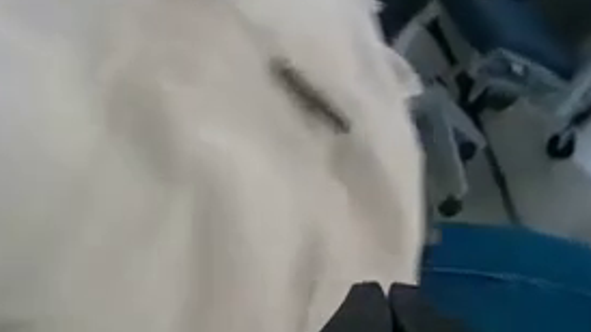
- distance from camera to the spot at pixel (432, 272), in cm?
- about 51.2 centimetres
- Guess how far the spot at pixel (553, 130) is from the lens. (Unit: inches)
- about 124.7 inches
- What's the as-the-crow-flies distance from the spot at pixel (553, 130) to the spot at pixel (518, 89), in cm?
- about 118.5 centimetres
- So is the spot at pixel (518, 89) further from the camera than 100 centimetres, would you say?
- yes
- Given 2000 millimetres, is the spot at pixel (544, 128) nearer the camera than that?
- no
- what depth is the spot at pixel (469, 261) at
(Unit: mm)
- about 530 millimetres
